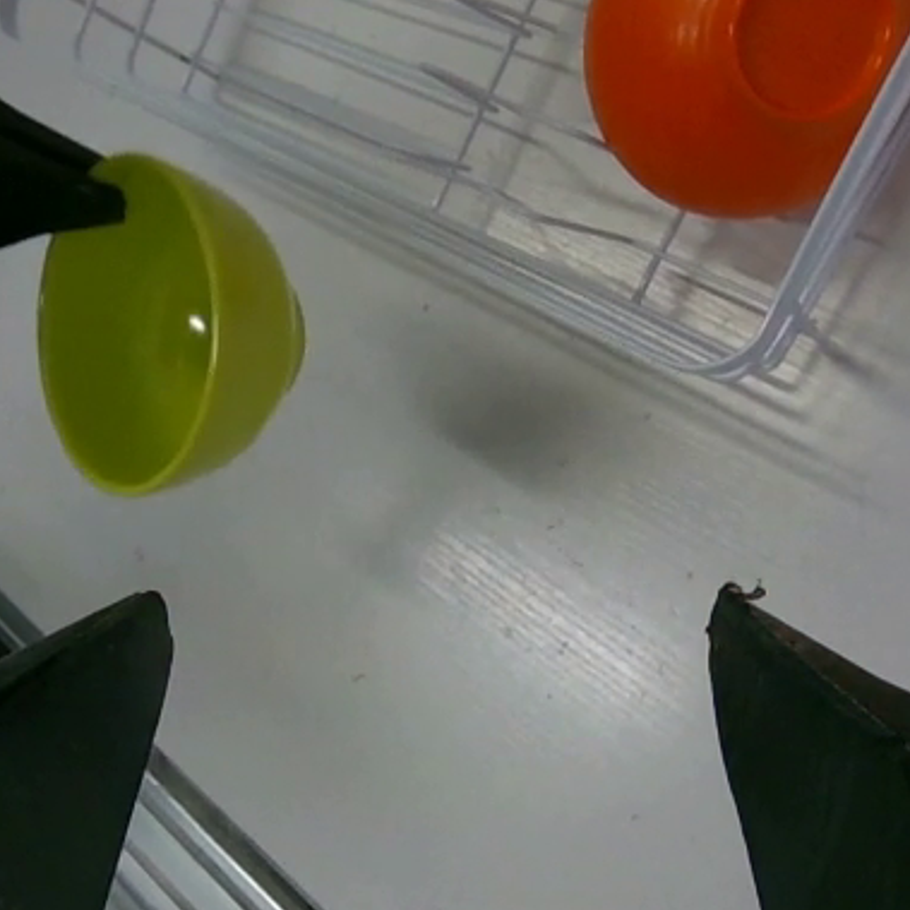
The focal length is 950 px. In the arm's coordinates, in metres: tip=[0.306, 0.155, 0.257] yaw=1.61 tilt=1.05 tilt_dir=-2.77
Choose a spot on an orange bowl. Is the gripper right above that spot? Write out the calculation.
Orange bowl: at (745, 49)
Where the gripper would land: (783, 600)
Offset right in the picture: about 0.018 m (measured in the arm's xy plane; from this camera angle, the point appears left of the landing spot)
Offset up in the picture: about 0.157 m
Picture right, in the arm's axes = (cos(yaw), sin(yaw)) = (cos(1.61), sin(1.61)) = (-0.039, 0.999)
Picture up, in the arm's axes = (-sin(yaw), cos(yaw)) = (-0.999, -0.039)
Move = offset right * picture right + offset up * picture up = 0.018 * (-0.039, 0.999) + 0.157 * (-0.999, -0.039) = (-0.158, 0.012) m
Goal = tip + move = (0.306, 0.155) + (-0.158, 0.012) = (0.148, 0.167) m
Distance to move = sqrt((-0.158)^2 + 0.012^2) = 0.158 m
Lined up (within 0.02 m)? 0.158 >= 0.02, so no
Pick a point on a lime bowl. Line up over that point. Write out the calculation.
Lime bowl: at (169, 308)
Where the gripper would land: (783, 600)
Offset right in the picture: about -0.193 m
Offset up in the picture: about 0.110 m
Picture right, in the arm's axes = (cos(yaw), sin(yaw)) = (cos(1.61), sin(1.61)) = (-0.039, 0.999)
Picture up, in the arm's axes = (-sin(yaw), cos(yaw)) = (-0.999, -0.039)
Move = offset right * picture right + offset up * picture up = -0.193 * (-0.039, 0.999) + 0.110 * (-0.999, -0.039) = (-0.102, -0.197) m
Goal = tip + move = (0.306, 0.155) + (-0.102, -0.197) = (0.204, -0.042) m
Distance to move = sqrt((-0.102)^2 + (-0.197)^2) = 0.222 m
Already lined up (within 0.02 m)? 0.222 >= 0.02, so no
